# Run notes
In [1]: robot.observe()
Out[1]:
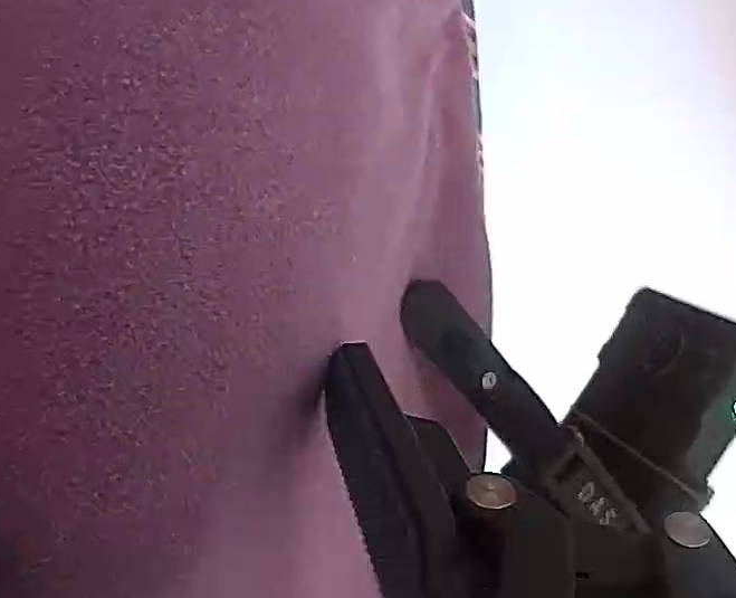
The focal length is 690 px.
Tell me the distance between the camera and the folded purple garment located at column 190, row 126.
122 millimeters

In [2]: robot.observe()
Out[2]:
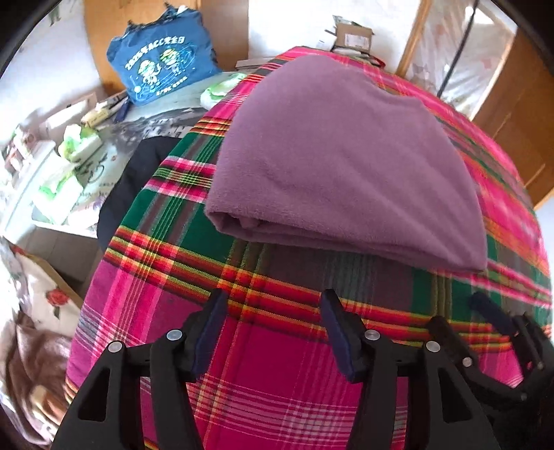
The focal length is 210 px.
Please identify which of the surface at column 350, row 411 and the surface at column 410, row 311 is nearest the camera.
the surface at column 350, row 411

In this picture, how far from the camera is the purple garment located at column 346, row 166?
133 millimeters

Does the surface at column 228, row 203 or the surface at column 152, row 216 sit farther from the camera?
the surface at column 152, row 216

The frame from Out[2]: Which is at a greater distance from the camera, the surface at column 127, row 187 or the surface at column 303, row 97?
the surface at column 127, row 187

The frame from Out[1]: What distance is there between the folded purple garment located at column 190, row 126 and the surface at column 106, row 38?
23 millimeters

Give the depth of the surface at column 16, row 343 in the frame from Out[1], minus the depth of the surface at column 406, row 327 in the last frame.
-34 millimeters

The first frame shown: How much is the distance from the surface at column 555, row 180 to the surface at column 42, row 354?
1394 millimeters

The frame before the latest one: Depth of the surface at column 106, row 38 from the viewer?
111 millimeters

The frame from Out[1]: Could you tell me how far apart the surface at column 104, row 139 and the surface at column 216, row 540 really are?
83 millimeters

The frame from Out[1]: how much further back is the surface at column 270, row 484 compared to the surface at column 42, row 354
36 millimeters

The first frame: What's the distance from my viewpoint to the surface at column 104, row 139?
112 millimeters

